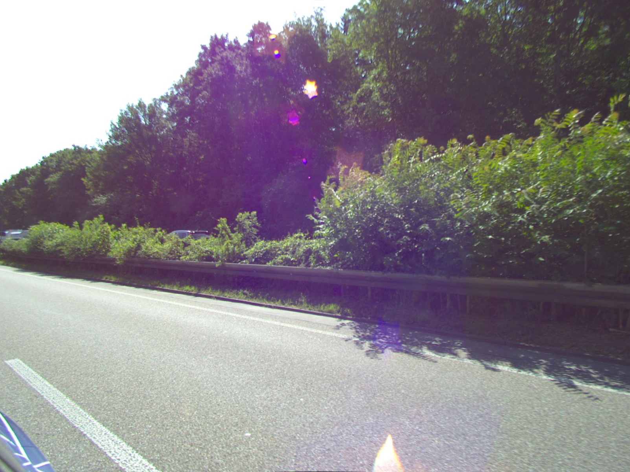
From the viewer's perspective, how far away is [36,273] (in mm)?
20183

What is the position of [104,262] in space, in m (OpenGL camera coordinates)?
(-8.83, -1.10, -16.61)

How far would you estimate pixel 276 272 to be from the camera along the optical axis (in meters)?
9.36

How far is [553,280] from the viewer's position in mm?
5446

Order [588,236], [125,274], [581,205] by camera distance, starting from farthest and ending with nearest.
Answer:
[125,274], [588,236], [581,205]

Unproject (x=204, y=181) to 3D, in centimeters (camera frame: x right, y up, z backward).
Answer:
(-1316, 633, -4705)

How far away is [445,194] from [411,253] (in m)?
1.18

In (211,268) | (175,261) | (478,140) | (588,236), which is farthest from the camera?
(175,261)

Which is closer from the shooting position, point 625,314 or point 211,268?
point 625,314

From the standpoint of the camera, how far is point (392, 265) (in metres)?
7.76

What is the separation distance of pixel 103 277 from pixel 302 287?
9634 mm

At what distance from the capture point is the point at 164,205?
5094 centimetres

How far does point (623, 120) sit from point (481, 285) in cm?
291

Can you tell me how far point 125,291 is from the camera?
11736 mm

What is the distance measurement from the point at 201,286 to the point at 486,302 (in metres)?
7.60

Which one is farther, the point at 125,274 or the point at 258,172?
the point at 258,172

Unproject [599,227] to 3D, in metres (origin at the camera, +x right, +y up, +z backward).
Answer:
(3.75, 0.11, -5.12)

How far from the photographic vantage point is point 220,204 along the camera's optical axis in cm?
4235

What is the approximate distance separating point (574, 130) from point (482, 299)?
2691 mm

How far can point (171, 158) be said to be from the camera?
4877 cm

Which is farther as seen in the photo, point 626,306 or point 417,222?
point 417,222

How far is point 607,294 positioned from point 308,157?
102ft

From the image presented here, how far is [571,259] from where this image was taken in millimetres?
5888
